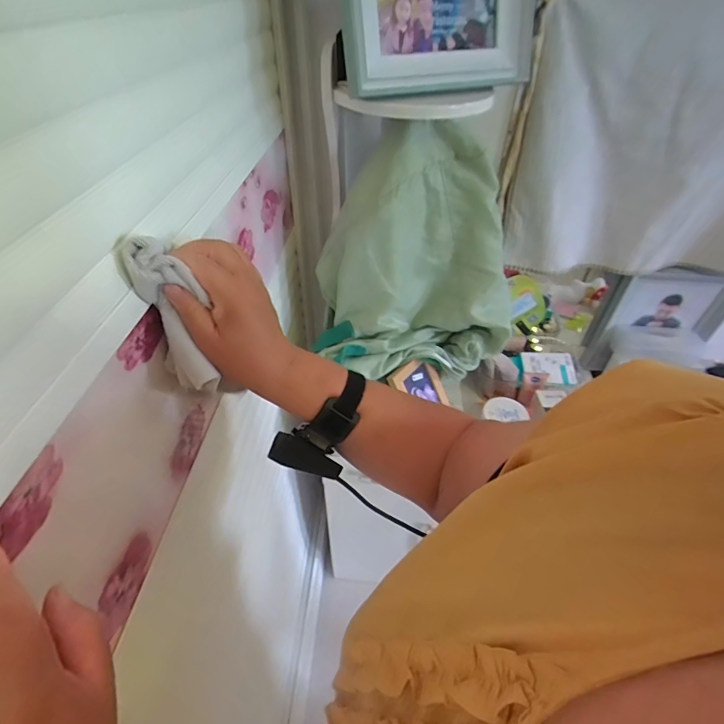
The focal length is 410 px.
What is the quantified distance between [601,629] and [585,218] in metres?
0.999

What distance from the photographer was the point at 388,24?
55.6 centimetres

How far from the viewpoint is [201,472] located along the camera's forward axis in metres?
0.814

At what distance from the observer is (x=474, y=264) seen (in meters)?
0.746

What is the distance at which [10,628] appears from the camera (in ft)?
0.586

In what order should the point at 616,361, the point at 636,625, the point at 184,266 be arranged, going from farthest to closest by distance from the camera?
the point at 616,361 → the point at 184,266 → the point at 636,625

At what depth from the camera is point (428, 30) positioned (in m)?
0.592

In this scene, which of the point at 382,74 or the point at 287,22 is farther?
the point at 287,22

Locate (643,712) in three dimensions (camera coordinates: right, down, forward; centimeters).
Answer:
(10.0, 12.5, 14.7)

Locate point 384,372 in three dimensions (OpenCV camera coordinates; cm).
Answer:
(4.4, 2.2, 82.6)

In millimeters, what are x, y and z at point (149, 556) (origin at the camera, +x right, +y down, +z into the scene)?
(-188, 172, 365)

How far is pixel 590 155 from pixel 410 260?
0.439 meters

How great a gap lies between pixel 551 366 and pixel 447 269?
1.382 ft

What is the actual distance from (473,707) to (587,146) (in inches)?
36.60

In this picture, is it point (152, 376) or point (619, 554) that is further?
point (152, 376)

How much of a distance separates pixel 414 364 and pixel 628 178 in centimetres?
56.4

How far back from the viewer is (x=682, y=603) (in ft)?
0.518

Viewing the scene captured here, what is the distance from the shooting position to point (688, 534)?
16.9 cm

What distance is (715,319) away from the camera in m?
0.968

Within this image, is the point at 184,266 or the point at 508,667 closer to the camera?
the point at 508,667

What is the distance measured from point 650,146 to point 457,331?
0.464 m

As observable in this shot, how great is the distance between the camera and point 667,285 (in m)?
0.920

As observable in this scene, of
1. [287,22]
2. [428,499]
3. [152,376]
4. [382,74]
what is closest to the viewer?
[152,376]
